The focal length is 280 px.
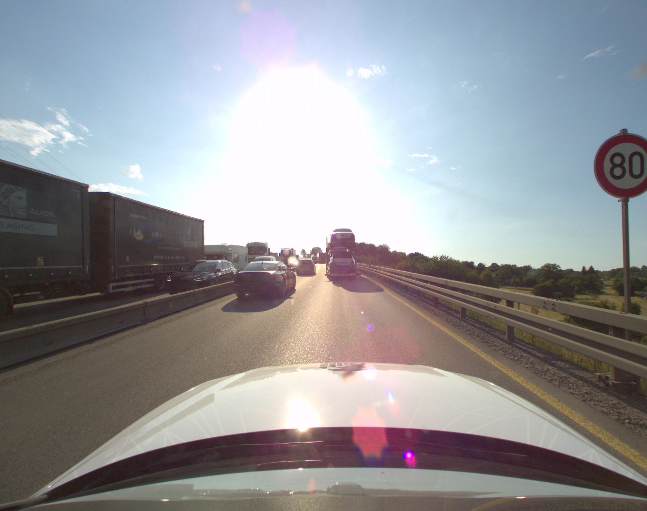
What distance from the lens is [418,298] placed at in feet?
33.9

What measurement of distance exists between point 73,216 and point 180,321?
5571mm

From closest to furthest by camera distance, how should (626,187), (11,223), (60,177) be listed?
(626,187) < (11,223) < (60,177)

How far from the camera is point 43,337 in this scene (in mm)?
4839

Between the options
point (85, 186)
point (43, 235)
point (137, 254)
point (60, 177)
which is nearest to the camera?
point (43, 235)

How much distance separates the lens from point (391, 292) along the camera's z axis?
485 inches

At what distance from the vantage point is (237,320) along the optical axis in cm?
704

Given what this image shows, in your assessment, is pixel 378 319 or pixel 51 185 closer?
pixel 378 319

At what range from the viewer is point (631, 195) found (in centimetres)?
314

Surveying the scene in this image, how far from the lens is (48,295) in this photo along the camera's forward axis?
973 centimetres

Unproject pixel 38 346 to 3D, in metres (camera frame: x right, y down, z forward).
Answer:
(-4.50, 1.42, 4.75)

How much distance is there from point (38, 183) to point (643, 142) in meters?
12.7

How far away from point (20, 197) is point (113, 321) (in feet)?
15.8

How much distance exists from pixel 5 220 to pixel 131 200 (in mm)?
4633

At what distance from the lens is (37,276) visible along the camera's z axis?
8.20 meters

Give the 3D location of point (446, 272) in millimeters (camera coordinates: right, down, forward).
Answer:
(32266, 4502, 72359)

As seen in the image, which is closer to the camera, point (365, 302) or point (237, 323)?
point (237, 323)

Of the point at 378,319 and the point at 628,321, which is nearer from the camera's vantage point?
the point at 378,319

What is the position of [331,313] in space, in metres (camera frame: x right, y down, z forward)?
(0.25, 1.57, 7.70)

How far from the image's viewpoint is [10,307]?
7.65 meters

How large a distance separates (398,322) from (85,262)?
10.2 metres

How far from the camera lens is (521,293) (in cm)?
469

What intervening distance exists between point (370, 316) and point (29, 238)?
30.6 ft
